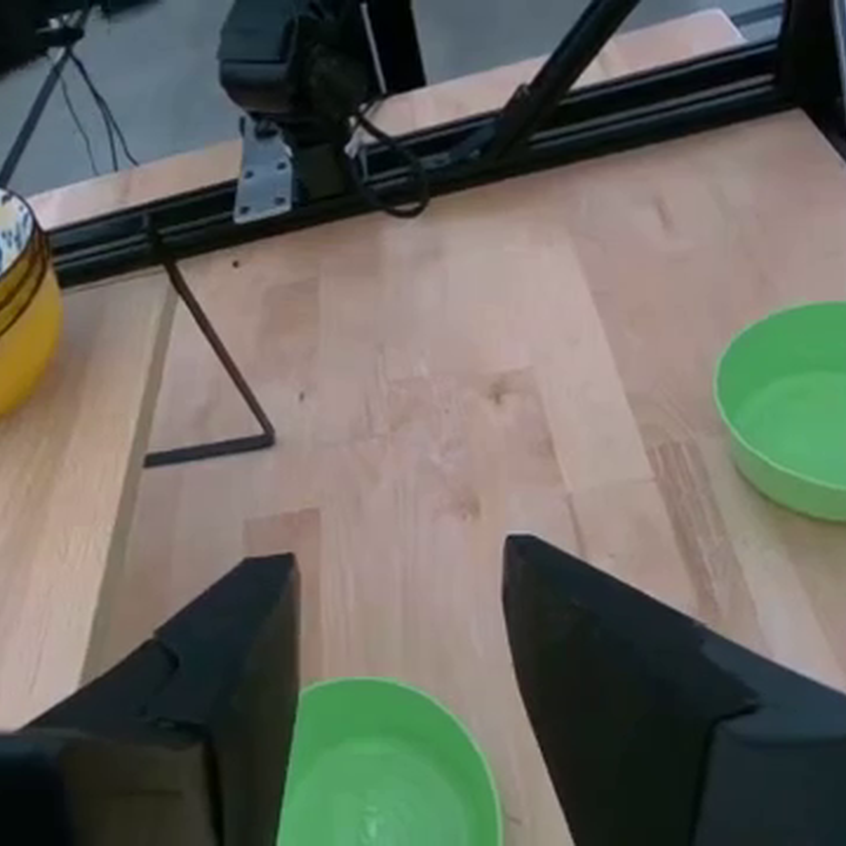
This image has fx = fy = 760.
Find the depth of the green bowl at pixel 388,774. 345mm
To aim the TCP right at the green bowl at pixel 388,774, is that up or down in the image? down
